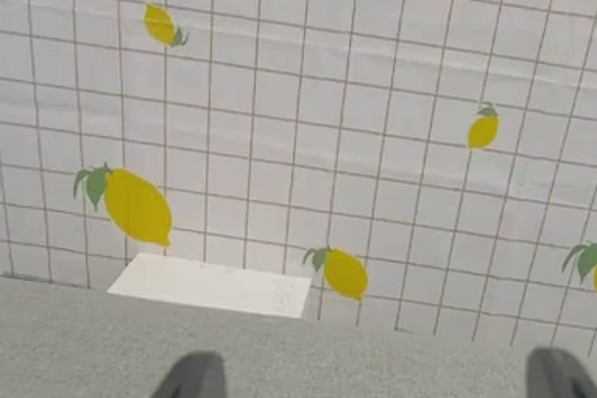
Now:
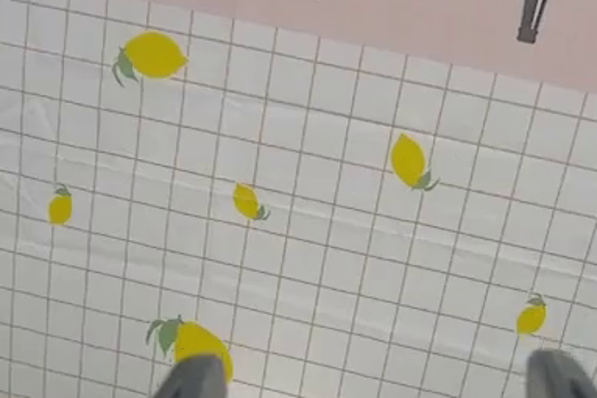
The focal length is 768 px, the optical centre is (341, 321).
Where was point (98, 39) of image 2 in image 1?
out of view
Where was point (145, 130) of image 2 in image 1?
out of view
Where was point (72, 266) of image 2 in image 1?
out of view
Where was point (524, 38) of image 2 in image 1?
out of view
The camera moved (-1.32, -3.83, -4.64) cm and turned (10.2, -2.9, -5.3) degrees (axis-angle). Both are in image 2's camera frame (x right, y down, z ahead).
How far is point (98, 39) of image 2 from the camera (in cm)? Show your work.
Match in image 1: out of view, so can't triangulate
Depth by eye ≈ 89.2 cm
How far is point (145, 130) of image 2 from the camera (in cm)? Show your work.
Match in image 1: out of view, so can't triangulate
Depth by eye ≈ 92.0 cm
